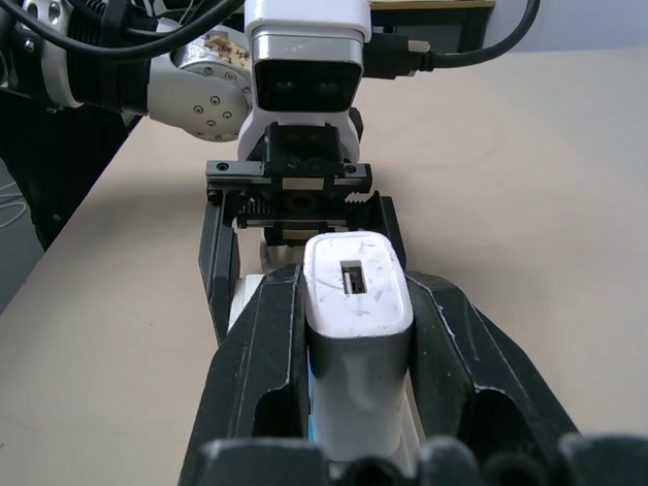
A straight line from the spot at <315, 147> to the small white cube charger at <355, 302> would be 10.9 centimeters long.
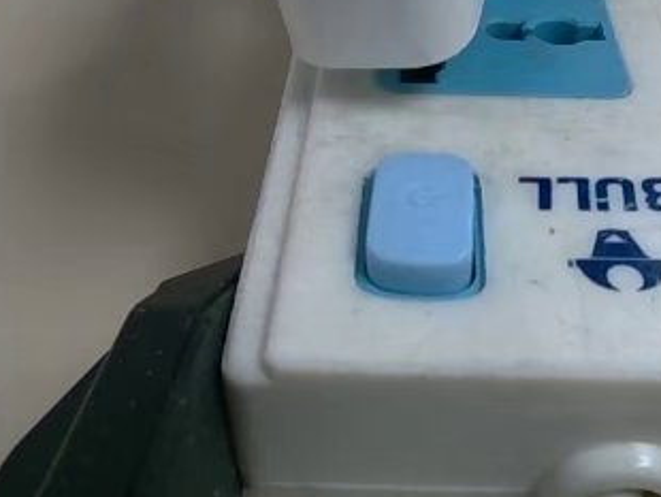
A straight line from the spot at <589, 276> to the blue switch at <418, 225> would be 1.8 centimeters long.
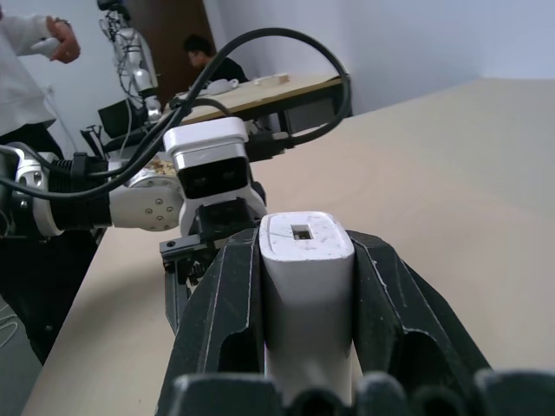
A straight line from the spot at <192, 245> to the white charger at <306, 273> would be 15.3 centimeters long.
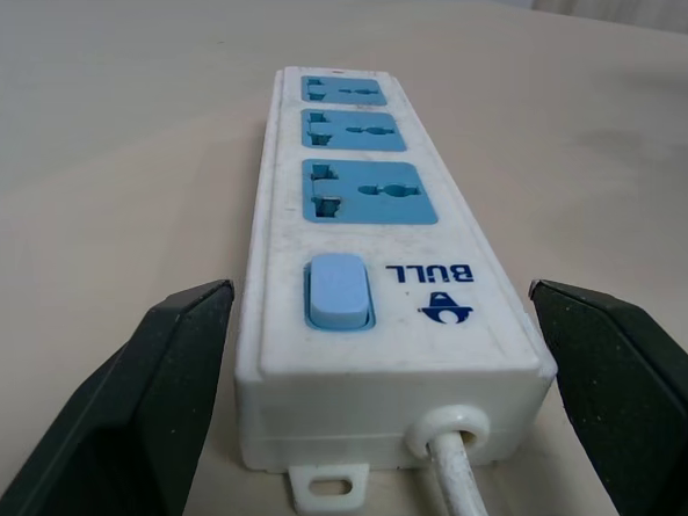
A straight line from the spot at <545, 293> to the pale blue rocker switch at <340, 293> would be 4.8 centimeters long.
